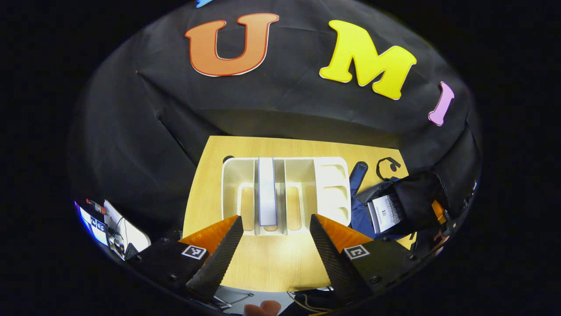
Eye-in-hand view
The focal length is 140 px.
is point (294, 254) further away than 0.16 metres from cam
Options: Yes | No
Yes

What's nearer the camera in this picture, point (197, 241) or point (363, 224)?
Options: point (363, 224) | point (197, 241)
point (197, 241)

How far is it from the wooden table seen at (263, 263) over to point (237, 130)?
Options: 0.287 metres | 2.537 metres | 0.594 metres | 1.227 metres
0.594 metres

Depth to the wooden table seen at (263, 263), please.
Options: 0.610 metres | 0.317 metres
0.317 metres

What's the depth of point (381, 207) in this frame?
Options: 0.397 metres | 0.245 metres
0.397 metres

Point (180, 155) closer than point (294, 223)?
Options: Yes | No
No

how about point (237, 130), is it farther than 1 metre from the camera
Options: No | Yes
No

